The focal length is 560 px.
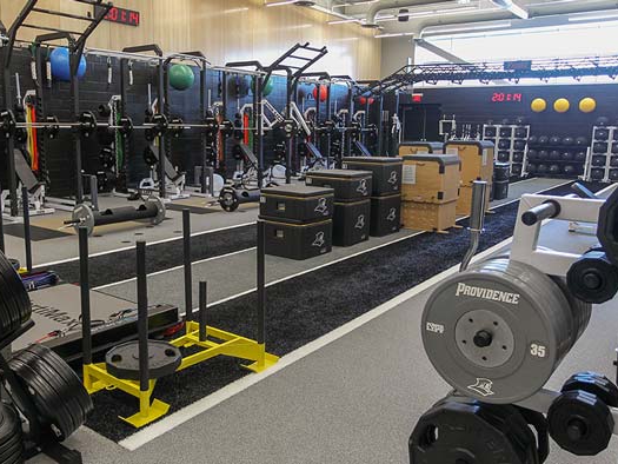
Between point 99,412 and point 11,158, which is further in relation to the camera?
point 11,158

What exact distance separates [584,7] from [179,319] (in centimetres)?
1394

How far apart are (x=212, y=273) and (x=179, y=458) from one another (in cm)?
265

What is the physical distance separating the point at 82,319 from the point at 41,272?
196 centimetres

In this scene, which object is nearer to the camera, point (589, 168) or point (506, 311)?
point (506, 311)

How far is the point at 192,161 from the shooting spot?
1060cm

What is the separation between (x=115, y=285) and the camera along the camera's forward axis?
14.1 feet

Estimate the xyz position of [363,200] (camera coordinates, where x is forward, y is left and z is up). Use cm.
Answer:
(603, -57, 33)

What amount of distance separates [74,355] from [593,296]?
2323 millimetres

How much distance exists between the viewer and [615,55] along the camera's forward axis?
1173 centimetres

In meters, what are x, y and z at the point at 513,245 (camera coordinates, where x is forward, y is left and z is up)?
(1.78, -0.63, -0.04)

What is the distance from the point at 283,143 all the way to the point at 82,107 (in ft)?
15.3

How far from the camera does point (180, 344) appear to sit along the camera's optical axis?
303 centimetres

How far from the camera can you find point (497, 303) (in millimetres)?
1657

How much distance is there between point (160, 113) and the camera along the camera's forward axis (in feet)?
26.9

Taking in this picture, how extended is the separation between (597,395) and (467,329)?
42 centimetres

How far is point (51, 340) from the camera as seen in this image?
2.73m

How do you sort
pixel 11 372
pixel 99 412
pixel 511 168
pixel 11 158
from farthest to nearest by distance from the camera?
pixel 511 168, pixel 11 158, pixel 99 412, pixel 11 372

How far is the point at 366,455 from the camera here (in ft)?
7.27

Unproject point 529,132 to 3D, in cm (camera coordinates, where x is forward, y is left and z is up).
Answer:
(1428, -546, 247)

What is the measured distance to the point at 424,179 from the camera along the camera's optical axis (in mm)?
6655

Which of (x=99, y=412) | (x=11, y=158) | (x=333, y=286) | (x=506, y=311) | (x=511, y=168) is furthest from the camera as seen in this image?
(x=511, y=168)
